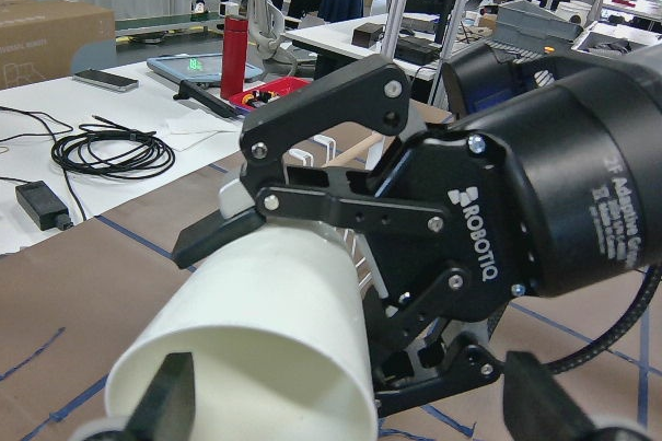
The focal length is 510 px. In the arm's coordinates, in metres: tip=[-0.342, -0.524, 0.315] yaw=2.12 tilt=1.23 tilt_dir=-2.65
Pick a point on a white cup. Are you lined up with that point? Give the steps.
White cup: pixel (266, 315)
Spot straight below the gripper: below the picture
Offset right in the picture ~ -0.029 m
Offset up in the picture ~ -0.017 m, ignoring height (the point only appears above the landing spot because of the viewpoint)
Picture right, in the arm's axes = (cos(yaw), sin(yaw)) = (cos(2.12), sin(2.12)) = (-0.522, 0.853)
Picture up, in the arm's axes = (-sin(yaw), cos(yaw)) = (-0.853, -0.522)
Move = offset right * picture right + offset up * picture up = -0.029 * (-0.522, 0.853) + (-0.017) * (-0.853, -0.522) = (0.030, -0.016) m
Target = tip + move = (-0.342, -0.524) + (0.030, -0.016) = (-0.312, -0.540) m
Length of the move = sqrt(0.030**2 + (-0.016)**2) = 0.034 m
Lined up (within 0.02 m)? 0.034 >= 0.02, so no
